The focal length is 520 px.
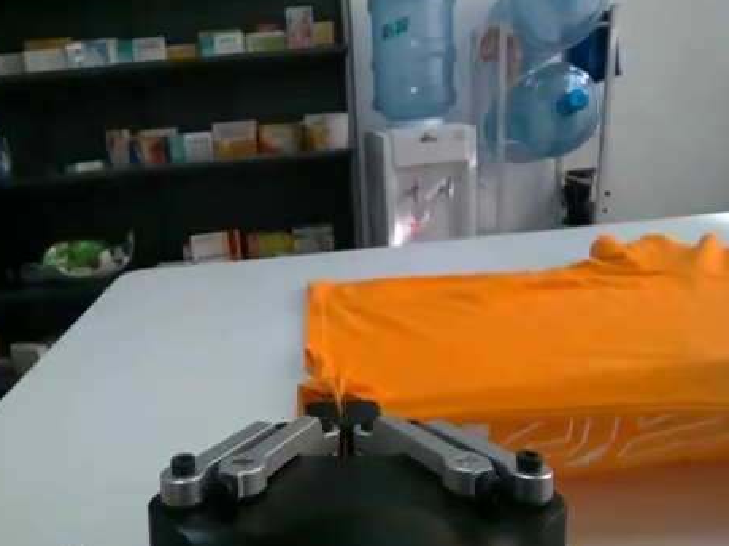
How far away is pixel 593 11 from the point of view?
1553 mm

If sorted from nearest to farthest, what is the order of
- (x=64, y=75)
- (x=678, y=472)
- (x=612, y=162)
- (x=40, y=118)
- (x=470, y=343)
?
1. (x=678, y=472)
2. (x=470, y=343)
3. (x=64, y=75)
4. (x=40, y=118)
5. (x=612, y=162)

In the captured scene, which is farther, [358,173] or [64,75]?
[358,173]

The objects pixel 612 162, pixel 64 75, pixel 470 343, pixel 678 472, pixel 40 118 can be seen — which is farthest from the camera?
pixel 612 162

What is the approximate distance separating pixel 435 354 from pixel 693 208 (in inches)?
89.23

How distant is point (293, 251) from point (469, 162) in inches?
26.93

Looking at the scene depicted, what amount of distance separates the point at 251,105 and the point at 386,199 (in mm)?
640

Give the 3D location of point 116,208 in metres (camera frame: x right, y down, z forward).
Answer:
(-0.930, -0.241, 1.874)

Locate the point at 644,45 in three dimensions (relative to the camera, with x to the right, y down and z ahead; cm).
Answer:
(101.7, -83.5, 202.2)

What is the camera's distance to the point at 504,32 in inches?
64.00

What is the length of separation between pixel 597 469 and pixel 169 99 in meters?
1.880

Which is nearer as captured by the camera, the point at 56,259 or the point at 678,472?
the point at 678,472

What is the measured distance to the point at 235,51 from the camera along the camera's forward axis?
1.662 m

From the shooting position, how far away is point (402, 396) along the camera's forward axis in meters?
0.351

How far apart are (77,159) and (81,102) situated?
20.5 cm

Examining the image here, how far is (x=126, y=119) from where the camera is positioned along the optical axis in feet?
5.943

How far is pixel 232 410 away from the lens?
1.199 ft

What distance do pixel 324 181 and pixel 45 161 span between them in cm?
103.4

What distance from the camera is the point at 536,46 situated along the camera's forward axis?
1642 millimetres

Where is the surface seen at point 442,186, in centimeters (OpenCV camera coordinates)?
(24.1, -27.4, 169.2)

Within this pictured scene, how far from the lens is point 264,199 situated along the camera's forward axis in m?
1.942

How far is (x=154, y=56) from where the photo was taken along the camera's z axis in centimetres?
160.4
